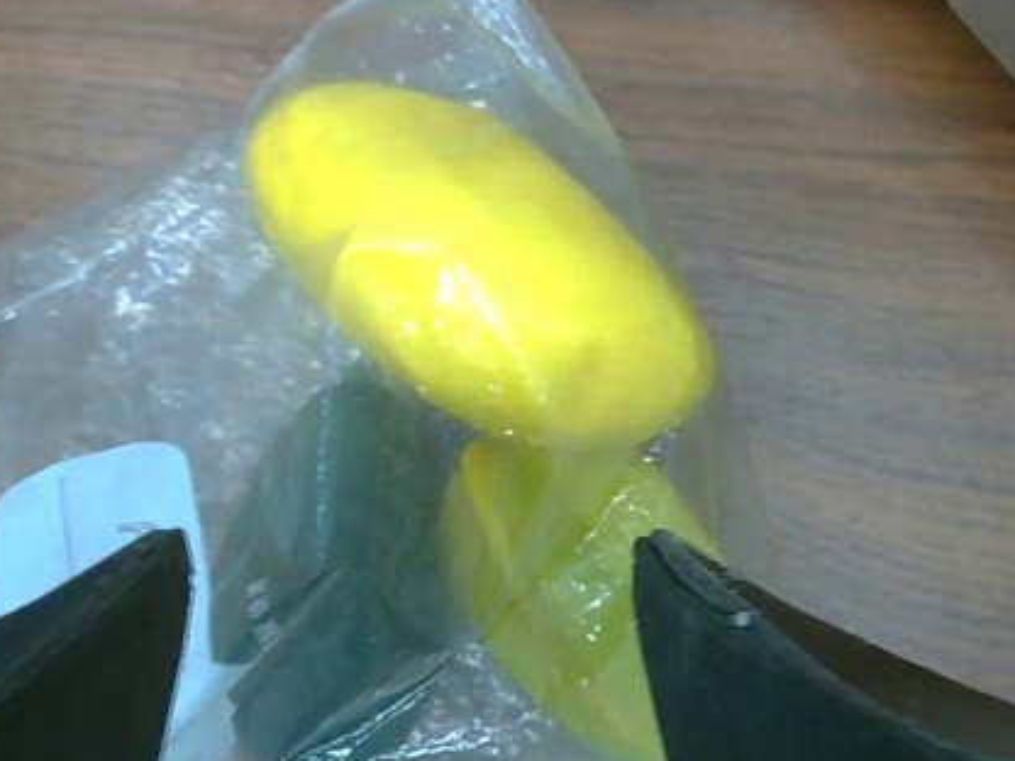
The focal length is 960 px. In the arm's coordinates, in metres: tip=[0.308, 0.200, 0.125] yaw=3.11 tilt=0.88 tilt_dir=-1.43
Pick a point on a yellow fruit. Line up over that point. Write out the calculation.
Yellow fruit: at (462, 259)
Where the gripper would land: (489, 495)
Error right in the image ≈ 0.003 m
Error up in the image ≈ 0.049 m
Image right, in the arm's axes = (cos(yaw), sin(yaw)) = (cos(3.11), sin(3.11)) = (-1.000, 0.032)
Image up, in the arm's axes = (-sin(yaw), cos(yaw)) = (-0.032, -1.000)
Move = error right × image right + error up × image up = 0.003 × (-1.000, 0.032) + 0.049 × (-0.032, -1.000) = (-0.005, -0.049) m
New position = tip + move = (0.308, 0.200) + (-0.005, -0.049) = (0.303, 0.151) m
Length of the move = √((-0.005)² + (-0.049)²) = 0.049 m
Lined up before moving (within 0.02 m)? 0.049 ≥ 0.02, so no
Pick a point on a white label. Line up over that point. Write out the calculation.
White label: at (84, 506)
Where the gripper would land: (489, 495)
Error right in the image ≈ -0.069 m
Error up in the image ≈ 0.003 m
Image right, in the arm's axes = (cos(yaw), sin(yaw)) = (cos(3.11), sin(3.11)) = (-1.000, 0.032)
Image up, in the arm's axes = (-sin(yaw), cos(yaw)) = (-0.032, -1.000)
Move = error right × image right + error up × image up = -0.069 × (-1.000, 0.032) + 0.003 × (-0.032, -1.000) = (0.069, -0.005) m
New position = tip + move = (0.308, 0.200) + (0.069, -0.005) = (0.377, 0.195) m
Length of the move = √(0.069² + (-0.005)²) = 0.069 m
Lined up before moving (within 0.02 m)? 0.069 ≥ 0.02, so no
